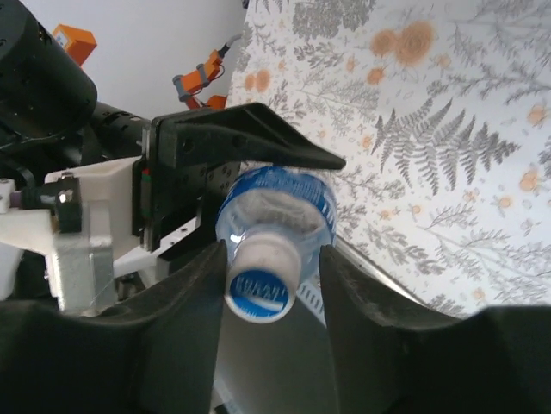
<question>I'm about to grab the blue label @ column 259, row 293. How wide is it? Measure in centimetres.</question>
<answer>2.3 cm</answer>
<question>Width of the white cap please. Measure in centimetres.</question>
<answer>Maybe 2.8 cm.</answer>
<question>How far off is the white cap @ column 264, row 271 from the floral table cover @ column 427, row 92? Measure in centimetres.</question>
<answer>The distance is about 33.0 cm.</answer>
